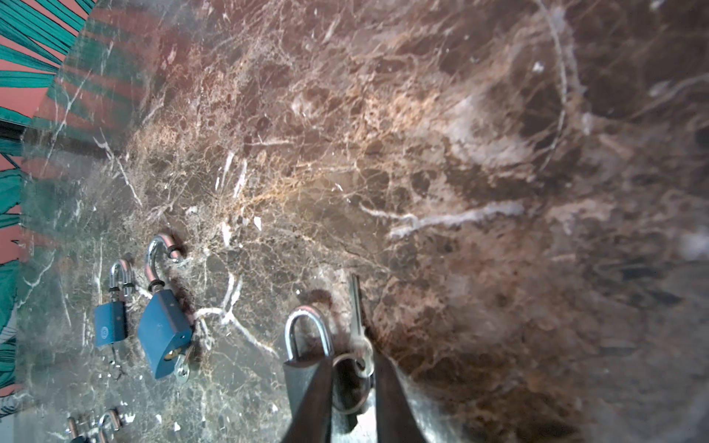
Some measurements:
Using the dark grey padlock located at 303,374 as the anchor, which vertical direction in the image is the silver key located at 355,306? Pick up or down.
1: down
2: up

2

In the frame, is the dark grey padlock located at 303,374 left or right of the gripper jaws?
1: right
2: left

2

